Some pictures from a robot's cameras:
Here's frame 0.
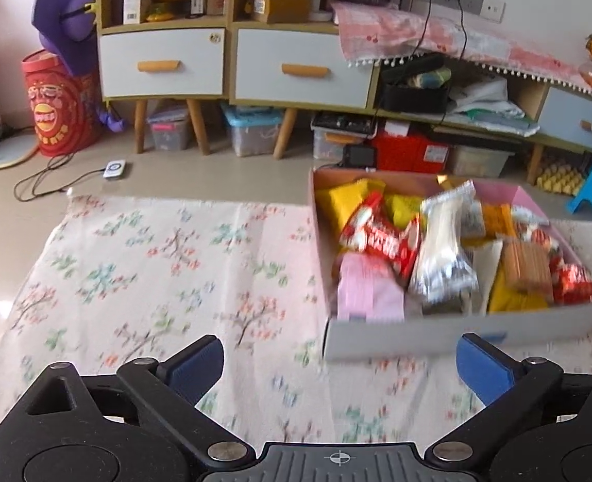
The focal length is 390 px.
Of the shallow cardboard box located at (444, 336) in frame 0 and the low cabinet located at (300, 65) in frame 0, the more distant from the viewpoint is the low cabinet.
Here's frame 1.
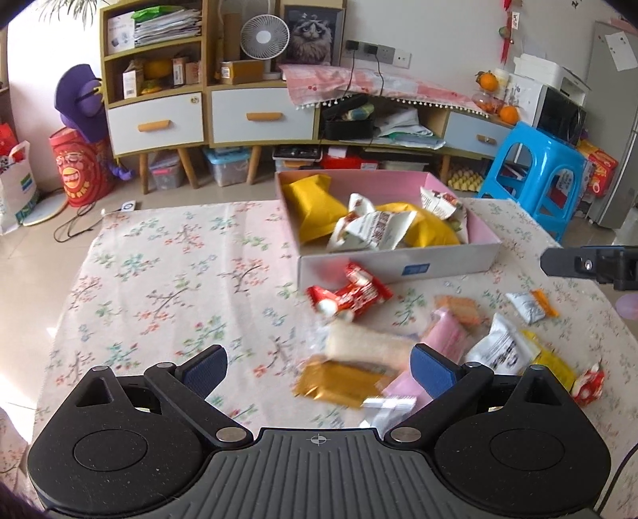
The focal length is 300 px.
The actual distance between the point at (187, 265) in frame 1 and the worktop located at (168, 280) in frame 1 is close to 1.1 inches.
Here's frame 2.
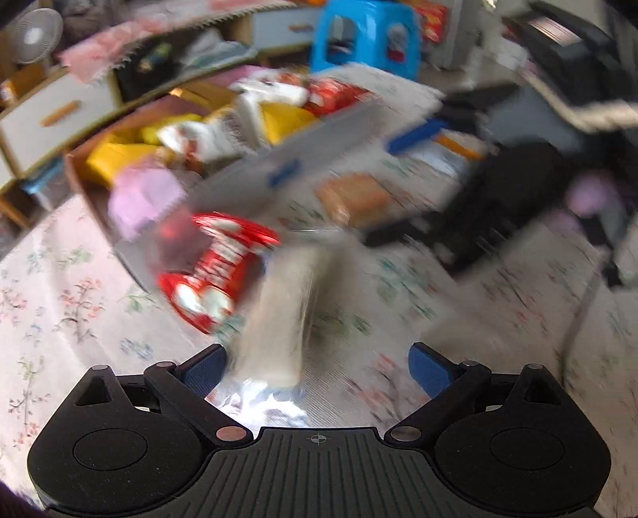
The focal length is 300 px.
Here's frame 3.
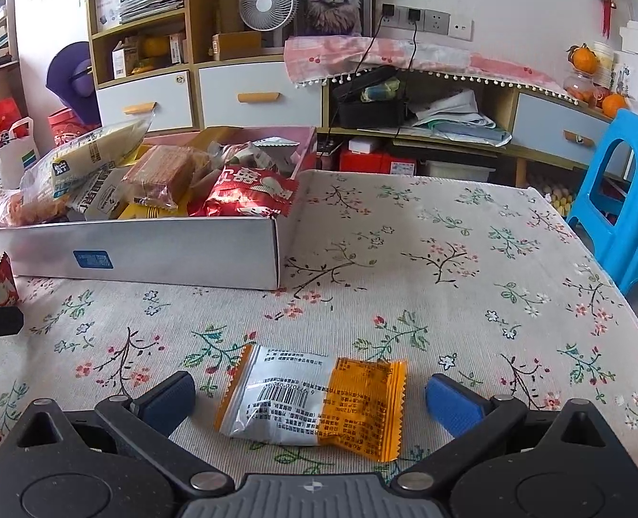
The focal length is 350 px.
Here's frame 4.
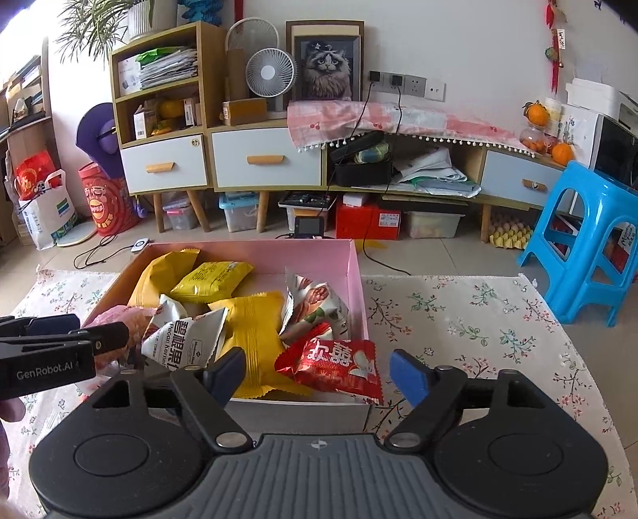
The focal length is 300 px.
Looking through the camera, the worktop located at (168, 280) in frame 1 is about 11.6 inches away.
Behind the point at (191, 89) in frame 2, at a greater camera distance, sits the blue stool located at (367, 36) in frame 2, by 21.2 inches.
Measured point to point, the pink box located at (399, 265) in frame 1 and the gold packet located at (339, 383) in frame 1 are 5.4 inches apart.
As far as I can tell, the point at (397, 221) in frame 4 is 39.5 inches from the camera.
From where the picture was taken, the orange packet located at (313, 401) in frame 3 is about 5.0 inches away.
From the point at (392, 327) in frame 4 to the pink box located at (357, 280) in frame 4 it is 2.4 inches.
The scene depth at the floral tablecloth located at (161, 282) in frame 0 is 12.3 inches.
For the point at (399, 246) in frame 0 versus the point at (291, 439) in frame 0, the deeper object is the point at (399, 246) in frame 0.
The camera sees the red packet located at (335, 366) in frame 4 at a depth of 6.7 inches.
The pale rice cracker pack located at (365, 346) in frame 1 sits 9.1 inches from the camera.
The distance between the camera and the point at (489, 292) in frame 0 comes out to 10.8 inches.
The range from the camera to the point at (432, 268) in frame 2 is 7.2 inches.
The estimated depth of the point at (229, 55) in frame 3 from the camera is 34.2 inches.
